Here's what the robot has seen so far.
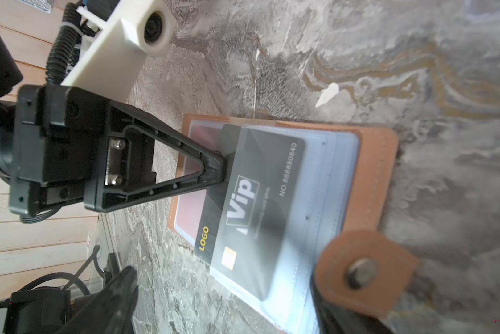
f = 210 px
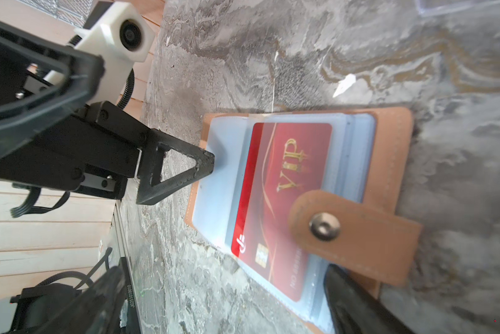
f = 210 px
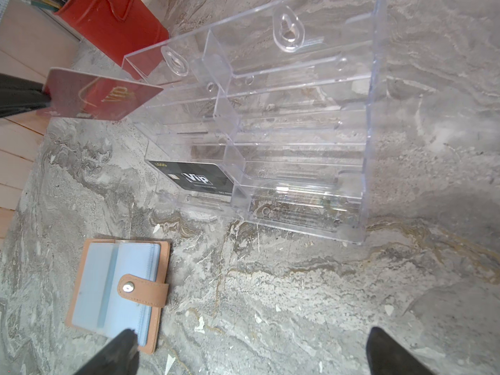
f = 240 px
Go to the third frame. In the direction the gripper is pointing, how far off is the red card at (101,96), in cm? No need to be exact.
9
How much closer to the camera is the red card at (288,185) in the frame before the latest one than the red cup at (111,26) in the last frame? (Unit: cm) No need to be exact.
20
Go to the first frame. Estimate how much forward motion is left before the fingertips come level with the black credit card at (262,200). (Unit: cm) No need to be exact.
3
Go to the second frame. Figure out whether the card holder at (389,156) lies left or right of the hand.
right
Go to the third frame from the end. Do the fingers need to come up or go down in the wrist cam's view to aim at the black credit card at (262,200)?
up
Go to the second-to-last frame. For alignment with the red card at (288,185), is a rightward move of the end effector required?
Yep
